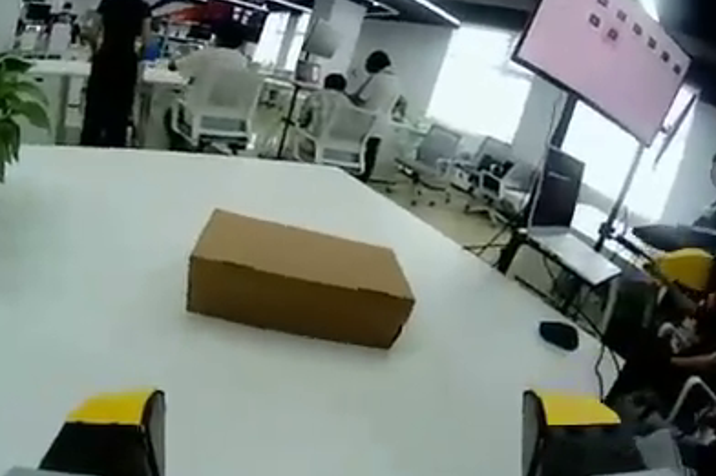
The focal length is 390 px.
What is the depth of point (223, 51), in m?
2.48
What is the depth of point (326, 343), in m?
0.51
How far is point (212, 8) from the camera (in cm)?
294.6
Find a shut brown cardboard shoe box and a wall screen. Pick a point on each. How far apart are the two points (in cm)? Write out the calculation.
Shut brown cardboard shoe box: at (300, 276), depth ≈ 47.5 cm
Wall screen: at (603, 44), depth ≈ 74.6 cm
Gap across the image ≈ 92.0 cm
Depth gap = 74.6 - 47.5 = 27.1 cm
Distance = √(gap across the image² + depth gap²) = √(92.0² + 27.1²) = 95.9 cm
